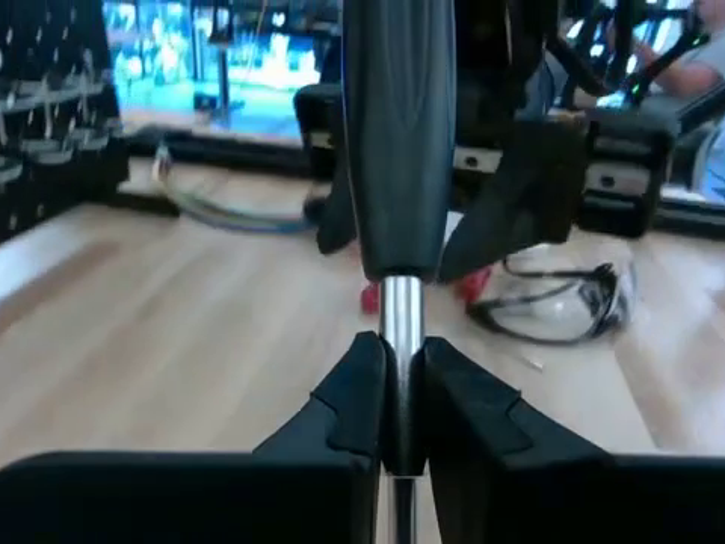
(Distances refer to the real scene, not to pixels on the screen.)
Operator: How far is the spot at pixel (580, 244) located from the spot at pixel (355, 416)? Reply in plain English.
Robot: Straight line: 45.9 cm.
Operator: What is the depth value of the spot at pixel (580, 244)? Reply in plain English.
Robot: That's 47.4 cm.
Operator: am i right that the spot at pixel (666, 227) is further from camera than the spot at pixel (677, 383)
Robot: yep
Operator: Which would the camera see as farther away: the spot at pixel (37, 141) or the spot at pixel (355, 416)? Reply in plain English.
Robot: The spot at pixel (37, 141) is the farther one.
Operator: How far is the spot at pixel (331, 327) from the spot at pixel (666, 227)? Reply in plain English.
Robot: They're about 41.0 cm apart.
Operator: Roughly how much farther back than the spot at pixel (354, 70) is the spot at pixel (331, 327)? Reply in plain English.
Robot: It's 21.4 cm farther away.
Operator: Report the point-to-point distance between the spot at pixel (354, 70) and the spot at pixel (37, 141). Reply in plain English.
Robot: 31.5 cm
